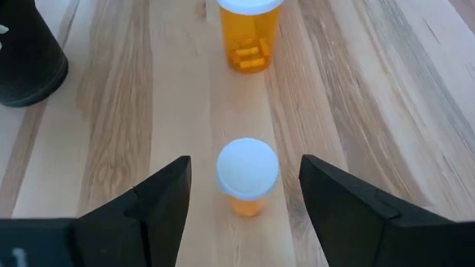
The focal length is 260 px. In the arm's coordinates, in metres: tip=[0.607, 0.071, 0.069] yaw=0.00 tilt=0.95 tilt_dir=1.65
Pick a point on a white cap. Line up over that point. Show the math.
White cap: pixel (246, 177)
Going straight down, the gripper lands at: (248, 168)
Gap right in the picture ≈ -0.001 m
Gap up in the picture ≈ -0.004 m
Picture right, in the arm's axes = (cos(yaw), sin(yaw)) = (cos(0.00), sin(0.00)) = (1.000, 0.000)
Picture up, in the arm's axes = (-sin(yaw), cos(yaw)) = (0.000, 1.000)
Move = gap right · picture right + gap up · picture up = -0.001 · (1.000, 0.000) + (-0.004) · (0.000, 1.000) = (-0.001, -0.004) m
Goal = tip + move = (0.607, 0.071) + (-0.001, -0.004) = (0.606, 0.067) m
Length of the move = √((-0.001)² + (-0.004)²) = 0.004 m
Already lined up (within 0.02 m)? 0.004 < 0.02, so yes
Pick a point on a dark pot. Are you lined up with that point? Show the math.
Dark pot: pixel (7, 47)
Going straight down, the gripper lands at: (248, 168)
Gap right in the picture ≈ -0.150 m
Gap up in the picture ≈ 0.087 m
Picture right, in the arm's axes = (cos(yaw), sin(yaw)) = (cos(0.00), sin(0.00)) = (1.000, 0.000)
Picture up, in the arm's axes = (-sin(yaw), cos(yaw)) = (0.000, 1.000)
Move = gap right · picture right + gap up · picture up = -0.150 · (1.000, 0.000) + 0.087 · (0.000, 1.000) = (-0.150, 0.087) m
Goal = tip + move = (0.607, 0.071) + (-0.150, 0.087) = (0.457, 0.158) m
Length of the move = √((-0.150)² + 0.087²) = 0.173 m
Lined up (within 0.02 m)? 0.173 ≥ 0.02, so no
